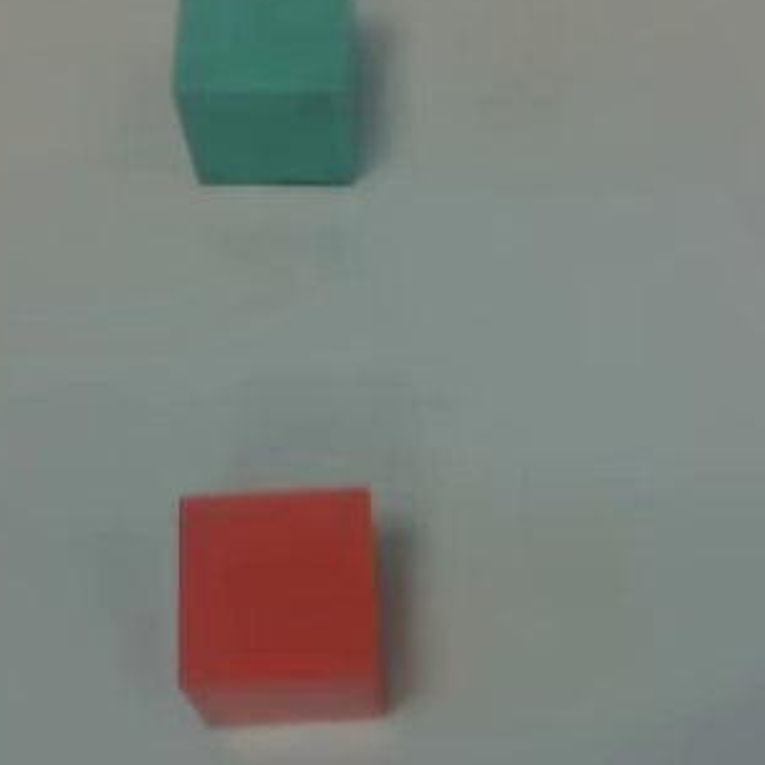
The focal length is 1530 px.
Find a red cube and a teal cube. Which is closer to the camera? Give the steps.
Red cube: at (276, 602), depth ≈ 30.1 cm
Teal cube: at (268, 69), depth ≈ 35.9 cm
Compare the depths: 30.1 < 35.9
Closer: red cube
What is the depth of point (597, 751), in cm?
33.0
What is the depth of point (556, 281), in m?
0.373
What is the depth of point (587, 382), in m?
0.363
